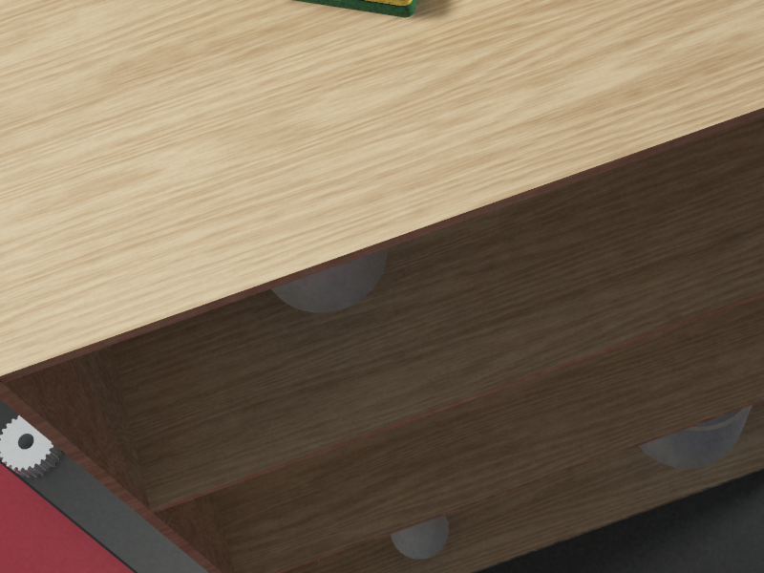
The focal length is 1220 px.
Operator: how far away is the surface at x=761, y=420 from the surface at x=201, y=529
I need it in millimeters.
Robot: 448
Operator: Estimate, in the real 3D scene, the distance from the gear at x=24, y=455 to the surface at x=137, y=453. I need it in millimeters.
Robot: 411
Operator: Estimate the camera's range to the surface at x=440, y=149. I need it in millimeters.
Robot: 436
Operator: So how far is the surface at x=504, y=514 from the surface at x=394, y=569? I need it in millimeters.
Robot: 91
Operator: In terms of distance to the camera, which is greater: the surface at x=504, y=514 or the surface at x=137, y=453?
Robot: surface at x=504, y=514
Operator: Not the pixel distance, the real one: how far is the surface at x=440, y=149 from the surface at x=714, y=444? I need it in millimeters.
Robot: 500
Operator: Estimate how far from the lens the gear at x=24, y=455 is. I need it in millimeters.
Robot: 964
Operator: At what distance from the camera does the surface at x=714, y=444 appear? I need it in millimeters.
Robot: 860
